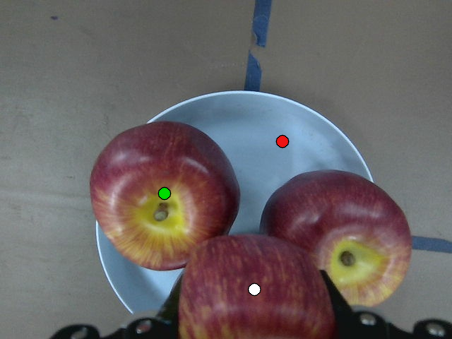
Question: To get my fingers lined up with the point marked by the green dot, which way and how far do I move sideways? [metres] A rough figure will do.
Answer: left 0.04 m

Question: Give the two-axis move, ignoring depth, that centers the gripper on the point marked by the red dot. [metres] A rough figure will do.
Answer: right 0.02 m; up 0.07 m

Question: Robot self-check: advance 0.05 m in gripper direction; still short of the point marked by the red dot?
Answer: yes

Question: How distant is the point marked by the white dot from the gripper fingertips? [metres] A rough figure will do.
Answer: ~0.05 m

